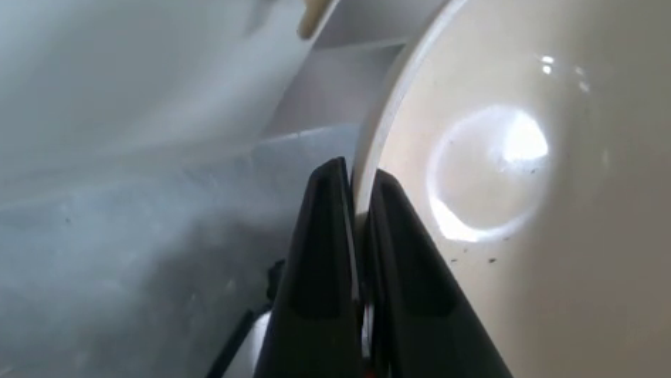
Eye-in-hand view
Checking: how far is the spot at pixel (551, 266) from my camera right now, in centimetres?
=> 18.8cm.
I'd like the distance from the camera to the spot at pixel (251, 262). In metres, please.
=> Approximately 0.797m.
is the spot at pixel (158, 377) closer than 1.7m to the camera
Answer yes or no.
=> yes
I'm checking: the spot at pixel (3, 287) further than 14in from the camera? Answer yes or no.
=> yes
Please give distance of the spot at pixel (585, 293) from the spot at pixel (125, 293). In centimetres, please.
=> Close to 70.0cm.
